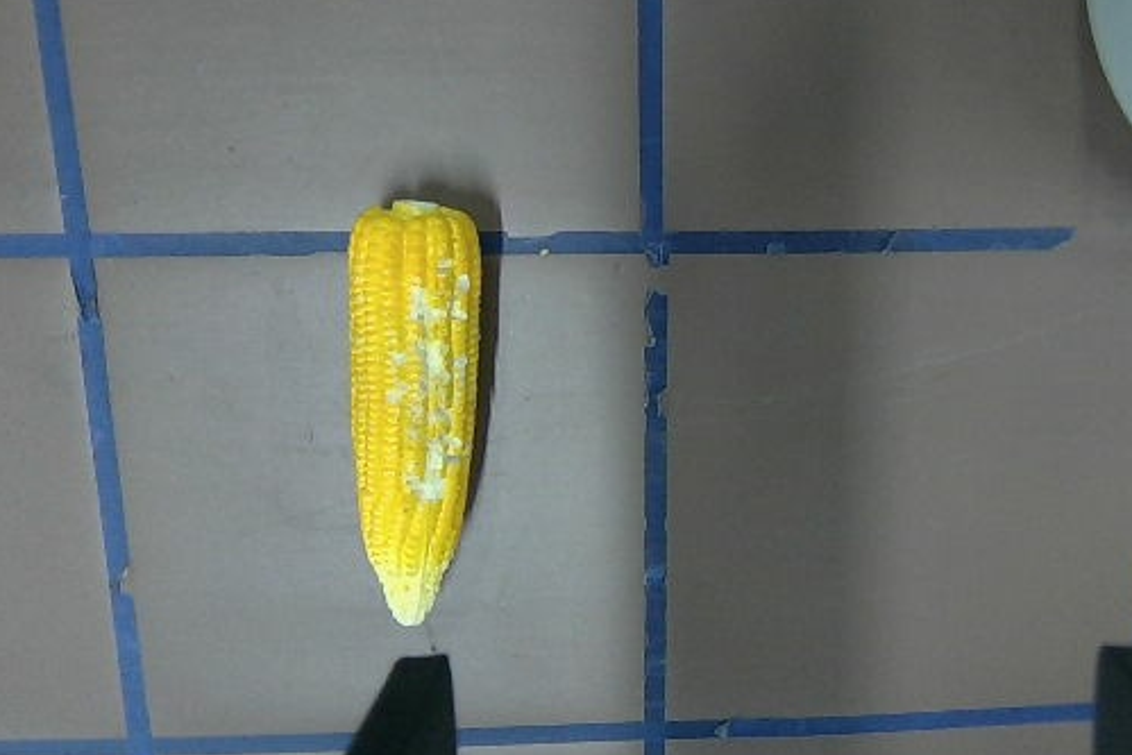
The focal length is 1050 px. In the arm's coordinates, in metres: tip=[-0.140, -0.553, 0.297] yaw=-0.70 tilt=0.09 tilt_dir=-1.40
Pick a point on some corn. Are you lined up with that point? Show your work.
Corn: pixel (418, 409)
Going straight down, the gripper lands at: (666, 310)
Gap right in the picture ~ -0.102 m
Gap up in the picture ~ -0.028 m
Picture right, in the arm's axes = (cos(yaw), sin(yaw)) = (cos(-0.70), sin(-0.70)) = (0.765, -0.644)
Picture up, in the arm's axes = (-sin(yaw), cos(yaw)) = (0.644, 0.765)
Move = gap right * picture right + gap up * picture up = -0.102 * (0.765, -0.644) + (-0.028) * (0.644, 0.765) = (-0.096, 0.044) m
Goal = tip + move = (-0.140, -0.553) + (-0.096, 0.044) = (-0.236, -0.509) m
Length of the move = sqrt((-0.096)**2 + 0.044**2) = 0.106 m
Lined up (within 0.02 m)? 0.106 >= 0.02, so no
